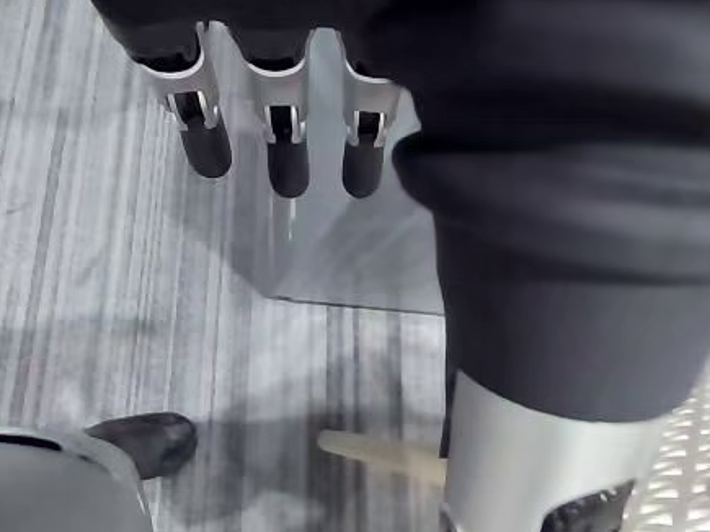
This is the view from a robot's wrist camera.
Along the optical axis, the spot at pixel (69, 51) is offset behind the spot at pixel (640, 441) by 56.8 centimetres.
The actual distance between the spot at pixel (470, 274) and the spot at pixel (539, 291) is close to 1.0 centimetres.
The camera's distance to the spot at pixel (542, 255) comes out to 6.0 centimetres.
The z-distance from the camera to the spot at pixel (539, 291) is 6.4 centimetres.
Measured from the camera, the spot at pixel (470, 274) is 7.0 centimetres away.
